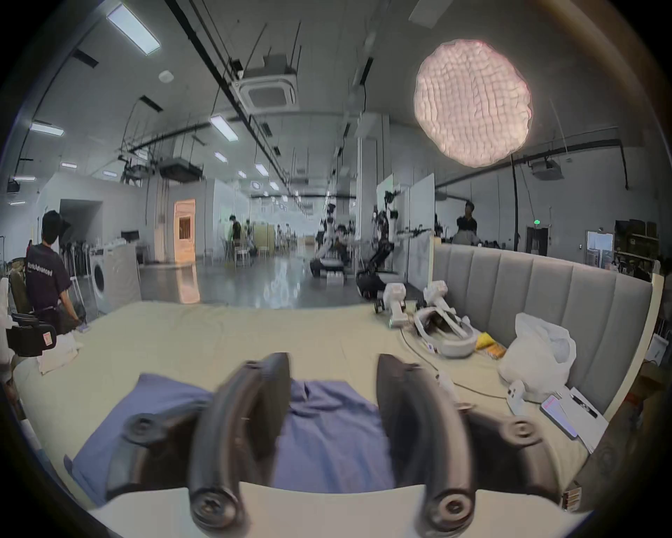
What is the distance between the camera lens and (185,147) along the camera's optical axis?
467.6 cm

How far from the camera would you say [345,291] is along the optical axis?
3.151 meters

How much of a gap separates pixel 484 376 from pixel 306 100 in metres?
6.619

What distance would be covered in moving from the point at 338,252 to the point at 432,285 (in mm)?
3601

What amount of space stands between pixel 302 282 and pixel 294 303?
1171mm

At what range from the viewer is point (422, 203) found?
2.756 m

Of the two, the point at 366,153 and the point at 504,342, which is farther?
the point at 366,153

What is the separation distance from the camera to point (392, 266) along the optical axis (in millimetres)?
4298

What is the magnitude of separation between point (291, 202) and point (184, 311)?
686.1 centimetres

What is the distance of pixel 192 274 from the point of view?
4062 mm

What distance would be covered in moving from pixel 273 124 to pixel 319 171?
8.586 feet

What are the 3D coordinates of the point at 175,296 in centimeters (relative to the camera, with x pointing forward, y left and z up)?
(254.0, 263.3, -44.2)

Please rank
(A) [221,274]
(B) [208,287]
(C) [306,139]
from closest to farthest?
(B) [208,287] → (A) [221,274] → (C) [306,139]

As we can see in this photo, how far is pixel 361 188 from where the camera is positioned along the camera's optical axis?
18.772ft

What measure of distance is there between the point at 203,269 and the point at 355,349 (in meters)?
5.443

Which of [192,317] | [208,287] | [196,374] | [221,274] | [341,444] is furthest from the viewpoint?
[221,274]

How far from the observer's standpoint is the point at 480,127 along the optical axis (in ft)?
2.504

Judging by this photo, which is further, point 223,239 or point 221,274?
point 223,239

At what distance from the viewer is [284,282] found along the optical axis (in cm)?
365.9

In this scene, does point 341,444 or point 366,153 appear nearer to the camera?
point 341,444

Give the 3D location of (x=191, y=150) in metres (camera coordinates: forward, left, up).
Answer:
(4.849, 4.969, 4.082)

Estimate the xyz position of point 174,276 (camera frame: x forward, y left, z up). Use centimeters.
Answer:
(380.3, 392.7, -17.2)

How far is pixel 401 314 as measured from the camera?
82.4 cm
